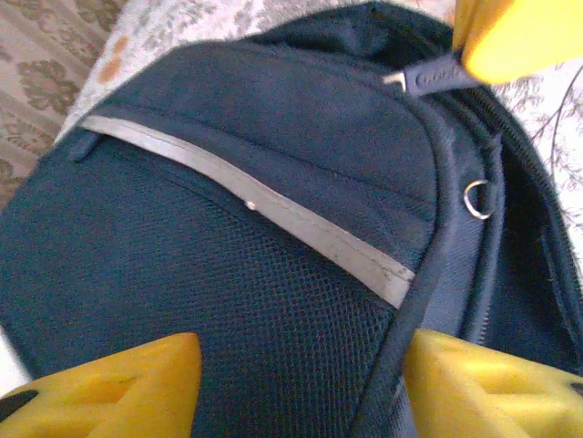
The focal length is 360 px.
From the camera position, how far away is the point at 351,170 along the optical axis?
0.358 feet

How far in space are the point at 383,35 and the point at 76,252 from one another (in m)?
0.180

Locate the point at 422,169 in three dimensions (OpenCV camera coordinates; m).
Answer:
(0.036, -0.014, 0.099)

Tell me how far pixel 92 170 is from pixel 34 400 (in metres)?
0.141

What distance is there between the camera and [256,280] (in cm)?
11.0

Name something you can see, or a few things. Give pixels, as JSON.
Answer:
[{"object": "mesh pocket", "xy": [229, 302]}]

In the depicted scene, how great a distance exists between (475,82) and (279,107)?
66mm

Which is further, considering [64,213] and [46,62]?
[46,62]

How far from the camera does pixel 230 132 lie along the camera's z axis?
0.448 feet

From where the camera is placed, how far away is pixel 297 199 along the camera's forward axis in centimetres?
10.9

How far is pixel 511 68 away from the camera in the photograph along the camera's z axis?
0.338 feet

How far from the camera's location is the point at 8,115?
40.8 cm

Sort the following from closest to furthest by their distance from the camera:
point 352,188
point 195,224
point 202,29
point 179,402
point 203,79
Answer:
point 179,402 → point 352,188 → point 195,224 → point 203,79 → point 202,29

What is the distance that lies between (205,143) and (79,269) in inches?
3.18

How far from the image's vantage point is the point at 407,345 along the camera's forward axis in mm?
87

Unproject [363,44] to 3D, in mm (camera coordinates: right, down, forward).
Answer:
(36, -91, 183)

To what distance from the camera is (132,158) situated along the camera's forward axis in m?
0.164

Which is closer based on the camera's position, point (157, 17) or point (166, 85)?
point (166, 85)
